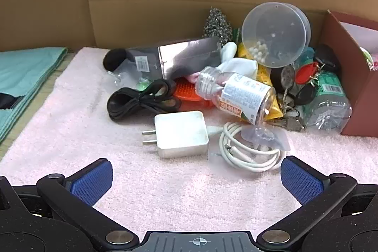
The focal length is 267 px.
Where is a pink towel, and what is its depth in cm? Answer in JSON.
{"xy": [151, 189], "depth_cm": 24.5}
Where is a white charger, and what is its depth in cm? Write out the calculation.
Location: (182, 134)
Edges: (172, 113), (177, 157)
Span in the image = √((177 − 172)² + (157 − 113)²) = 44 px
Physical span ≈ 4.8 cm
Distance from the camera = focal length × physical span ÷ span in the image = 267 × 4.8 ÷ 44 = 29.1 cm
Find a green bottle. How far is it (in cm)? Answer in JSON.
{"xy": [328, 98], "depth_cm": 28.2}
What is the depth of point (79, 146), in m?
0.28
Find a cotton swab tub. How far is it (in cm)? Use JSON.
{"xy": [277, 34], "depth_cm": 32.3}
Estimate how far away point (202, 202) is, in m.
0.24
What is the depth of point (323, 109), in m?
0.28
